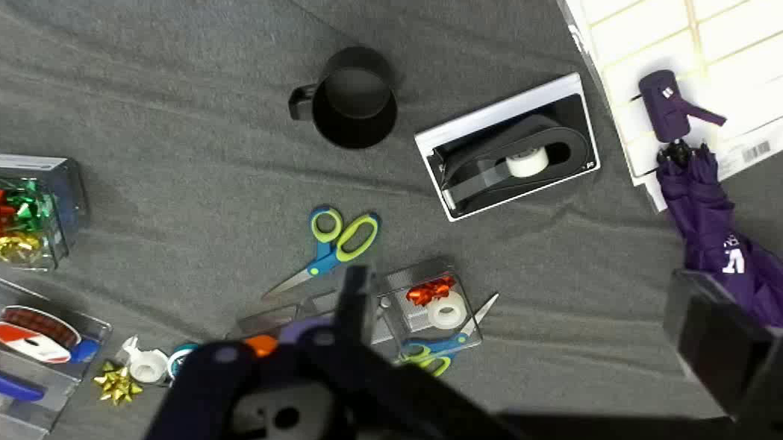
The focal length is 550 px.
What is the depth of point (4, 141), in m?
0.623
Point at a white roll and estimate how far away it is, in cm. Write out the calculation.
Position in the image: (445, 309)
Endpoints: (429, 322), (464, 303)
Apparent size = √((464 - 429)² + (322 - 303)²) = 40 px
Actual size ≈ 5.7 cm
Depth = focal length · actual size / apparent size = 550 · 5.7 / 40 = 78.4 cm
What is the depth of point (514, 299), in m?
0.792
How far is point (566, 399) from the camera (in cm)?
91.0
